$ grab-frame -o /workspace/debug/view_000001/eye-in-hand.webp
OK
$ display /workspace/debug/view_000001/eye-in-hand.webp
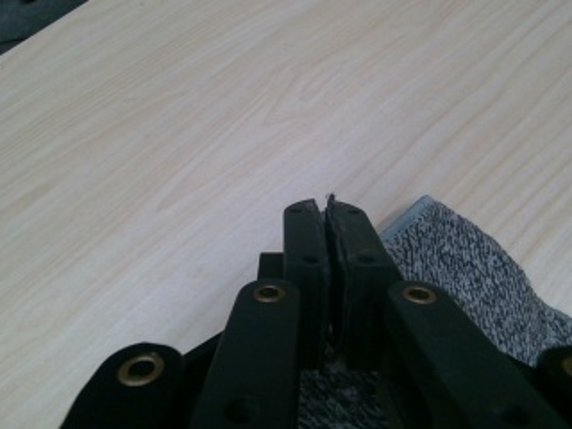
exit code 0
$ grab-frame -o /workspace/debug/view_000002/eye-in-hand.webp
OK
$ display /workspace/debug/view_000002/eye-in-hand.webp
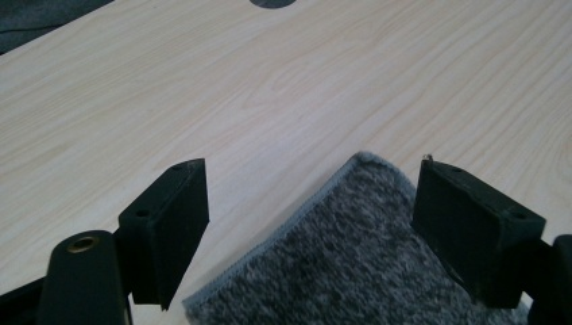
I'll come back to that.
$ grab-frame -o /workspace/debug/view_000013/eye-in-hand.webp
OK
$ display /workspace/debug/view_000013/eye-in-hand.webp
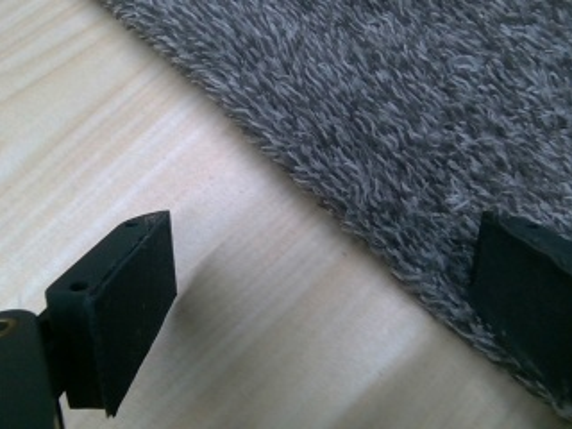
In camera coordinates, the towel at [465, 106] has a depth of 4.1 in.
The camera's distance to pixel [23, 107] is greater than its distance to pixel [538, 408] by 1.6 in.
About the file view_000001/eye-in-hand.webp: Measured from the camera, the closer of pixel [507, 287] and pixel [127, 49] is pixel [507, 287].
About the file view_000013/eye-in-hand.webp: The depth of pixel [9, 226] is 4.6 in.
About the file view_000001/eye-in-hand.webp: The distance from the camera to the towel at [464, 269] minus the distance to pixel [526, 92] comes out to -2.1 in.
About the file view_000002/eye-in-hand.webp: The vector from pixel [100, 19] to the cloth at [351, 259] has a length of 11.2 in.
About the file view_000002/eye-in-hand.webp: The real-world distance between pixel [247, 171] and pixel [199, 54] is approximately 4.4 in.
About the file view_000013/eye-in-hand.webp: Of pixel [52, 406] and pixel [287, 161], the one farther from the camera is pixel [287, 161].
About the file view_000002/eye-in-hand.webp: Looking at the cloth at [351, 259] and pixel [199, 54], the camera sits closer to the cloth at [351, 259].
